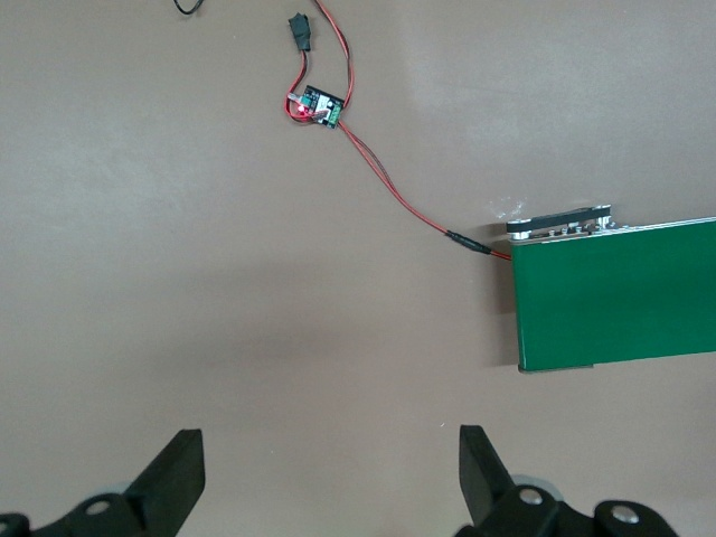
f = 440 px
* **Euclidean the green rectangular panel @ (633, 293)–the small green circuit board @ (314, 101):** 42.3 cm.
